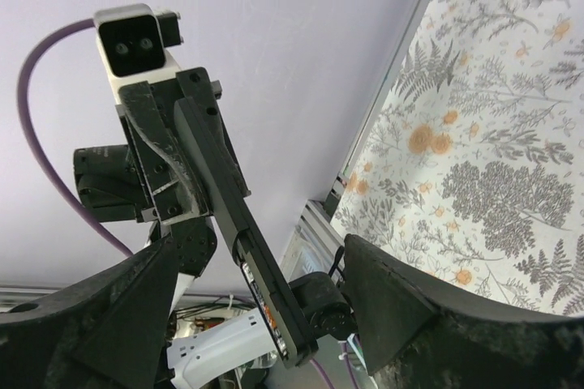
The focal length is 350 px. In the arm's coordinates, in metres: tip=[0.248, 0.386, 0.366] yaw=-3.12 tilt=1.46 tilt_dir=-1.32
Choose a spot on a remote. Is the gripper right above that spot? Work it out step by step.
Remote: pixel (260, 262)
Where the gripper would land: (261, 241)
Offset right in the image ≈ -0.001 m
Offset up in the image ≈ -0.009 m
Image right, in the arm's axes = (cos(yaw), sin(yaw)) = (cos(-3.12), sin(-3.12)) = (-1.000, -0.022)
Image up, in the arm's axes = (-sin(yaw), cos(yaw)) = (0.022, -1.000)
Move = offset right × image right + offset up × image up = -0.001 × (-1.000, -0.022) + (-0.009) × (0.022, -1.000) = (0.001, 0.009) m
Goal = tip + move = (0.248, 0.386) + (0.001, 0.009) = (0.249, 0.395) m
Length of the move = √(0.001² + 0.009²) = 0.009 m
Lined up (within 0.02 m)? 0.009 < 0.02, so yes
